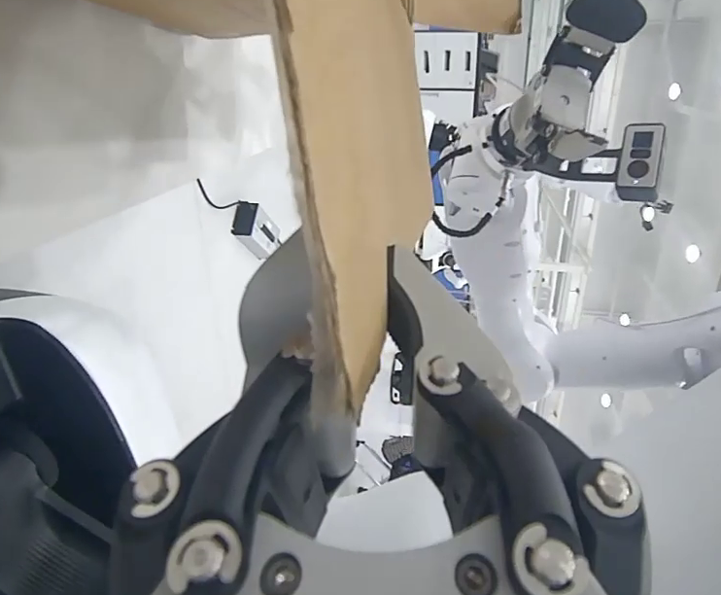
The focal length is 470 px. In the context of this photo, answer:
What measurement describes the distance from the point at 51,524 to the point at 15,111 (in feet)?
2.173

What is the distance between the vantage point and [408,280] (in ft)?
0.349

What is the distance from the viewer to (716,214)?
589.3cm

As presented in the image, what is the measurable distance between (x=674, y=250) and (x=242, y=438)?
782.5 cm

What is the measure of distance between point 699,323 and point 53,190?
66.9cm

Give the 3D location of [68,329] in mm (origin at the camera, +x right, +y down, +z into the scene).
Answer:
(-379, 41, 613)

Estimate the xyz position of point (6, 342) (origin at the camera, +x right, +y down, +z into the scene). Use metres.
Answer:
(-0.462, 0.059, 0.614)

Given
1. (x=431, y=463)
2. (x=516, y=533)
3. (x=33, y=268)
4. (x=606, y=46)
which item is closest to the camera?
(x=516, y=533)

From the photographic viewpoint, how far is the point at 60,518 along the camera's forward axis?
0.681 meters

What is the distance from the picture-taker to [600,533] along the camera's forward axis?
6.6 centimetres

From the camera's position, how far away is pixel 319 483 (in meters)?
0.090

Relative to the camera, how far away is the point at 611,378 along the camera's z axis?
24.52 inches

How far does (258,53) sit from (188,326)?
3.801 ft

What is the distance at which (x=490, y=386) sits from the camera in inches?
3.33

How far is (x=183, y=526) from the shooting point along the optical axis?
7.0 cm

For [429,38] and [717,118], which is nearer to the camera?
[429,38]

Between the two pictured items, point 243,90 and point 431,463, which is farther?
point 243,90

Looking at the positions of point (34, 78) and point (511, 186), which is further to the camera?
point (511, 186)

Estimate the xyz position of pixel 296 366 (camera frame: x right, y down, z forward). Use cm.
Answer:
(-1.2, 1.3, 8.9)

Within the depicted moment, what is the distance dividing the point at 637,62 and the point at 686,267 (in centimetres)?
317.0

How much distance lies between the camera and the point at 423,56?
2.835 m

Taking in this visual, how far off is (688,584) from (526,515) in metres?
0.371

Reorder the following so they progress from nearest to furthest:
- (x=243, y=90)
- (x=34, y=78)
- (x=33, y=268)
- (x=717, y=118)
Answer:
(x=34, y=78) < (x=243, y=90) < (x=33, y=268) < (x=717, y=118)
